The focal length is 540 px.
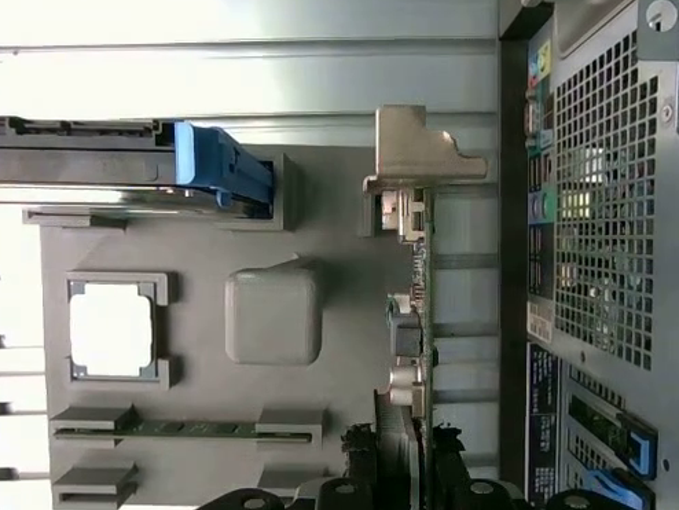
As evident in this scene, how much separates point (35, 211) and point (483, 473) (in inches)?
10.96

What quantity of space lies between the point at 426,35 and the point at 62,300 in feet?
0.819

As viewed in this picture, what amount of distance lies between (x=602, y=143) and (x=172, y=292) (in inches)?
9.00

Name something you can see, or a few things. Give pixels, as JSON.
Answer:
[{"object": "gpu", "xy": [406, 298]}]

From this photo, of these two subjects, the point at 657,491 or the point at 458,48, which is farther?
the point at 458,48

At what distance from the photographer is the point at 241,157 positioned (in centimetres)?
19.6

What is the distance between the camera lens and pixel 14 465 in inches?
12.83

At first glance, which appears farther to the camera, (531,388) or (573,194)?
(531,388)

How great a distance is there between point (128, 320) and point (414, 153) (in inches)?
8.56

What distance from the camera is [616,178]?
0.189 metres

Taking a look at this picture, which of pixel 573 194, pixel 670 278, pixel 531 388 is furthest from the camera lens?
pixel 531 388

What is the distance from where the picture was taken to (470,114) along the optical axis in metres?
0.303

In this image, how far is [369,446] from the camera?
0.445ft

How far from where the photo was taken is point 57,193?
0.527 ft

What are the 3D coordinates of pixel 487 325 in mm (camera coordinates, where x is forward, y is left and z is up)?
(308, -86, -41)

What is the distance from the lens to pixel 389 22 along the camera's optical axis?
30.4cm

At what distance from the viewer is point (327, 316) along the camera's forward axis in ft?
1.005

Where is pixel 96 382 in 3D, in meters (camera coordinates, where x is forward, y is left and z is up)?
(0.299, 0.133, -0.070)
